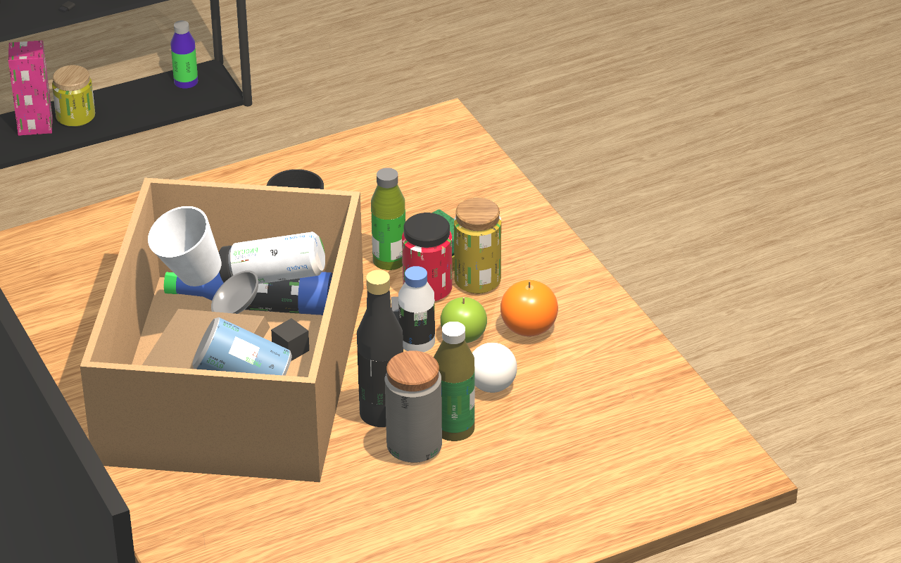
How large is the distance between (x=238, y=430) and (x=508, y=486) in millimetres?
355

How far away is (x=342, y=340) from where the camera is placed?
355.4 cm

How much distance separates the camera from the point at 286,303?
365.8cm

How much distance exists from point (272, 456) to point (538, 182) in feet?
6.02

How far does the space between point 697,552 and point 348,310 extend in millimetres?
1024

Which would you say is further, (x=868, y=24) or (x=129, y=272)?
(x=868, y=24)

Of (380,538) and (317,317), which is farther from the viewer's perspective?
(317,317)

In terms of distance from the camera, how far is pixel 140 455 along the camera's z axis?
343.8cm

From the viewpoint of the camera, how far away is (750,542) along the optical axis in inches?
172.47

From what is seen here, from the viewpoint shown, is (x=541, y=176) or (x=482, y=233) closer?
(x=482, y=233)

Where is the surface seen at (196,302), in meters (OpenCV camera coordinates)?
(-0.356, 0.029, 3.713)

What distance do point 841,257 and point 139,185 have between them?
1.36m

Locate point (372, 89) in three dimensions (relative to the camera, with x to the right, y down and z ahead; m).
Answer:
(-0.158, -0.390, 5.402)

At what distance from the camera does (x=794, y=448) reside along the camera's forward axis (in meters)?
4.56

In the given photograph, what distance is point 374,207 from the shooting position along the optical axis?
3.71 metres

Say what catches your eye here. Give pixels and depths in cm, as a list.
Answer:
- jar (477, 245): 366.7 cm

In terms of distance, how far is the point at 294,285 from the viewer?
365.3 centimetres

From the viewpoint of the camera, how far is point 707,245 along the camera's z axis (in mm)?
4998
